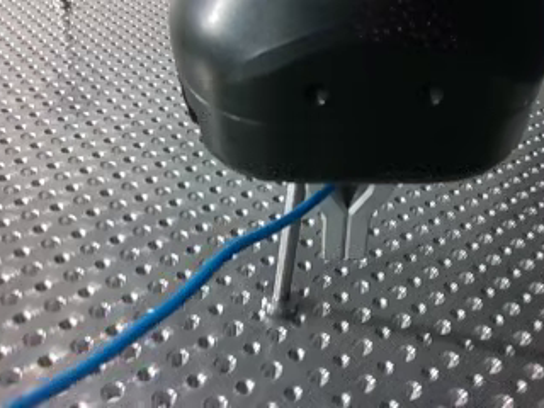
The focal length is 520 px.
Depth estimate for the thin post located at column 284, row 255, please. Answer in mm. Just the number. 229
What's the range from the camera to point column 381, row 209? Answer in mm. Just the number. 327
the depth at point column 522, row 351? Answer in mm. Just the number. 239
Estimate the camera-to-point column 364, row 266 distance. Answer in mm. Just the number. 280
